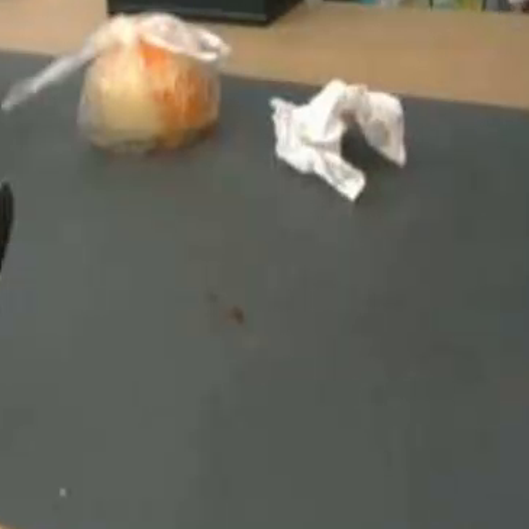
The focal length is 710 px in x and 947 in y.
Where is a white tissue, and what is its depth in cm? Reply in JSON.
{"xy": [310, 131], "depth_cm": 42.4}
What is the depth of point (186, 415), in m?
0.289
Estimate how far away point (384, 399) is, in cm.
29.2
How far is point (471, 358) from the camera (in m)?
0.309
